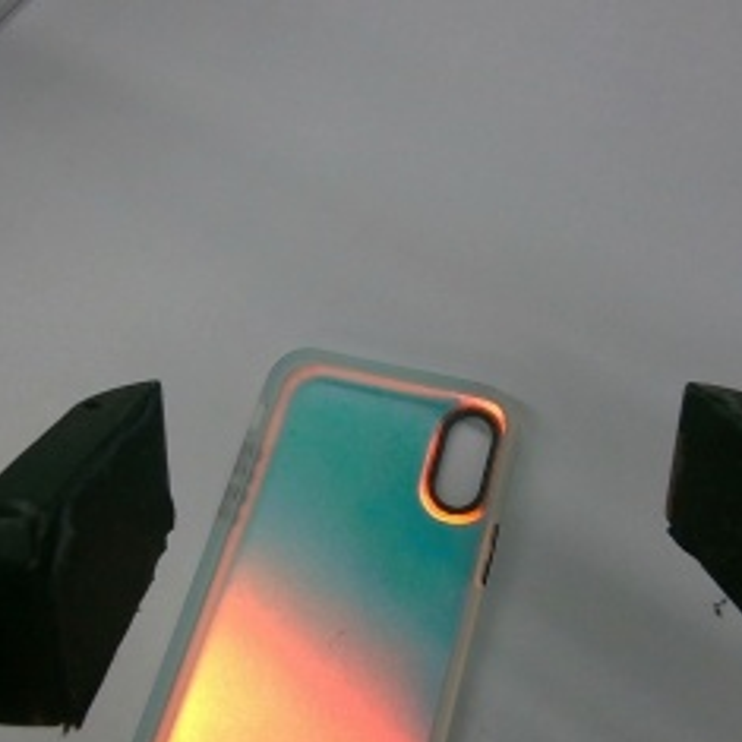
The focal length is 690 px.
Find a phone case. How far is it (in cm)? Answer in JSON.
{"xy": [317, 655], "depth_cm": 17.6}
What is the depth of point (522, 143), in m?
0.223
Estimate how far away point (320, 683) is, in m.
0.173
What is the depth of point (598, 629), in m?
0.166
